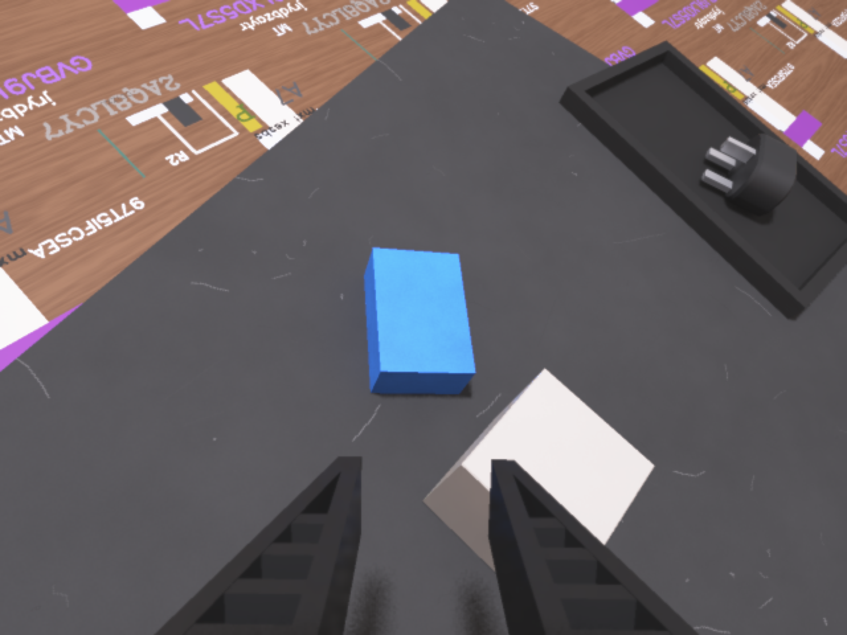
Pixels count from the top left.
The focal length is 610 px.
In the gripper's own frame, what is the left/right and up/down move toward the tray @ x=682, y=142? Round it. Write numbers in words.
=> Seventeen centimetres right / eleven centimetres up.
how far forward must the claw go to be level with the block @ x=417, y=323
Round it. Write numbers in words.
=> Thirteen centimetres.
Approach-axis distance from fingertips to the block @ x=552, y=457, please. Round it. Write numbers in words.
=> Seven centimetres.
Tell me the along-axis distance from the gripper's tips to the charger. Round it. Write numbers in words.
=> Twenty-three centimetres.
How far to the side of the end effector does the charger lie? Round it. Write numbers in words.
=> Nineteen centimetres right.
